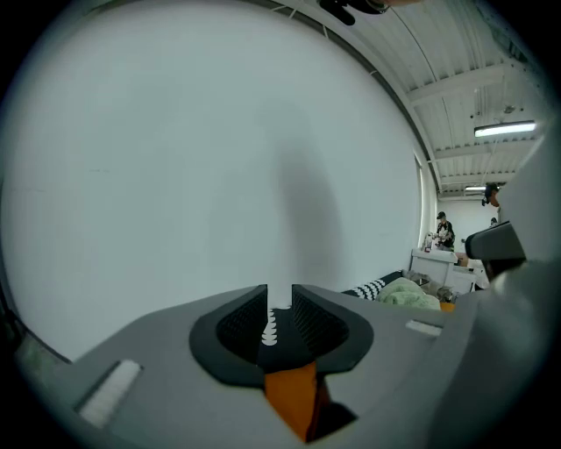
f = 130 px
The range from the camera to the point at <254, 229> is 14.2 inches.
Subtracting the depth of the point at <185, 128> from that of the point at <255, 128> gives 3.4 inches.
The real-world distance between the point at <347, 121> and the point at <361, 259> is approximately 27.9 inches.
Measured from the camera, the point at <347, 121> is 21.3 inches away.
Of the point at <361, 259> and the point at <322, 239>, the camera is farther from the point at <361, 259>.
